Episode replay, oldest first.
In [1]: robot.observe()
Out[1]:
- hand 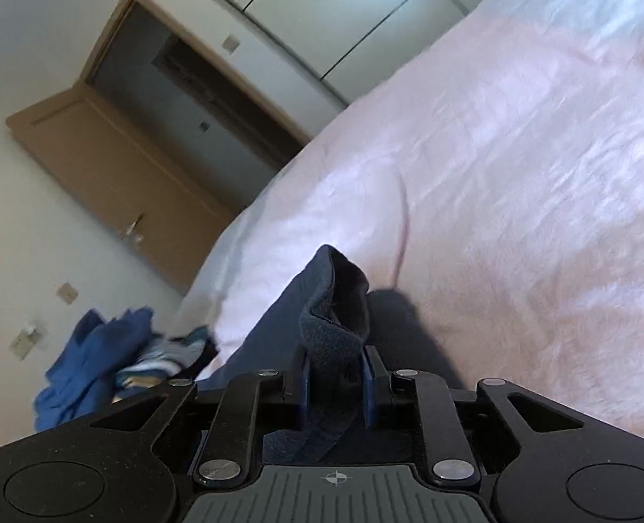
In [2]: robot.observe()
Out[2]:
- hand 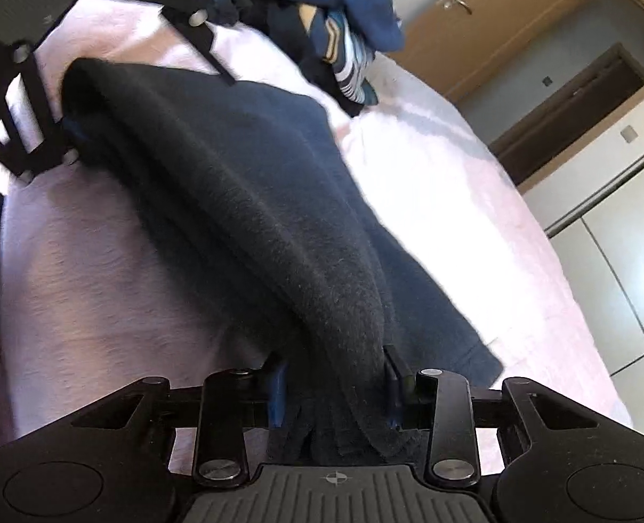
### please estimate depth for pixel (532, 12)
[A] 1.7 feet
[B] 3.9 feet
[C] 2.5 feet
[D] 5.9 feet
D

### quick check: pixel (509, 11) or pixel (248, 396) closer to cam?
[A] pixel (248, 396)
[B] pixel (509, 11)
A

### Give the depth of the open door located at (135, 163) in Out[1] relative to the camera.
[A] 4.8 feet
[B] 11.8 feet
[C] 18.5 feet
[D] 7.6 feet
D

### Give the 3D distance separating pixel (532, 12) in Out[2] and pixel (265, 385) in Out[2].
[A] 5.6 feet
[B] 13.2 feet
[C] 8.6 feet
C

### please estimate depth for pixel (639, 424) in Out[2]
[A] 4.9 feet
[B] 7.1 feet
A

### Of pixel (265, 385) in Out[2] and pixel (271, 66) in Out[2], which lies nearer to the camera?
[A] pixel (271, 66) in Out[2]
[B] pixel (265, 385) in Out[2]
B

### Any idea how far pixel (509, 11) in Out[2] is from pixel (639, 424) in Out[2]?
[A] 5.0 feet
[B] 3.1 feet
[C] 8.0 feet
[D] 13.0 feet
C

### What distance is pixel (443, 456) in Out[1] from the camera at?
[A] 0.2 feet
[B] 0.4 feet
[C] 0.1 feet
A

